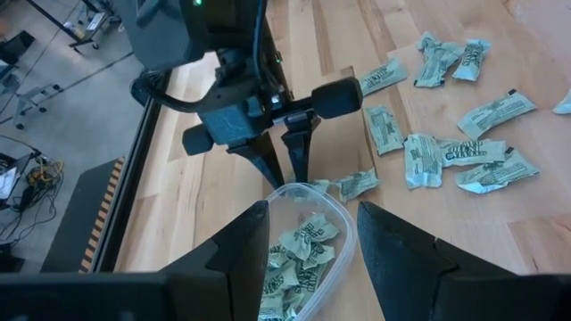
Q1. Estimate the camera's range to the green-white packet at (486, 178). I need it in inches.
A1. 9.2in

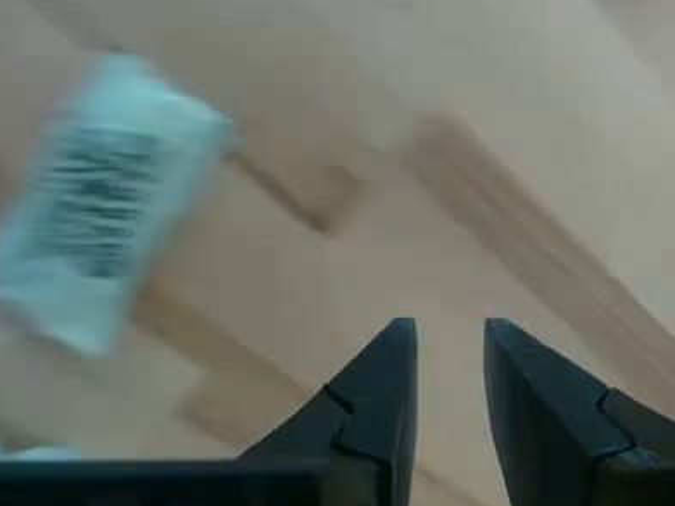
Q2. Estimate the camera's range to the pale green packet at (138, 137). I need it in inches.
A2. 4.8in

